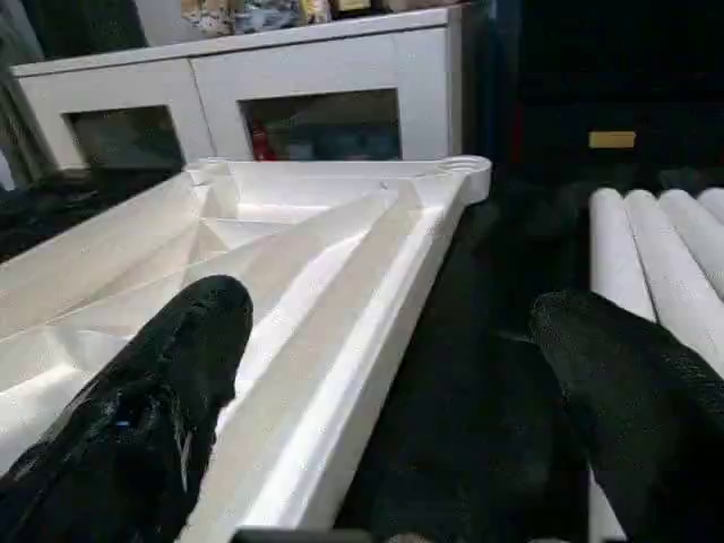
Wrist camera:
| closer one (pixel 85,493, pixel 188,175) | Pixel 85,493 |
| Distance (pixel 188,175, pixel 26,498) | 21 in |
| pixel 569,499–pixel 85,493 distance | 7 in |
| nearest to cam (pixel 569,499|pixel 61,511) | Pixel 61,511 |
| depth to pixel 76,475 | 2 in |
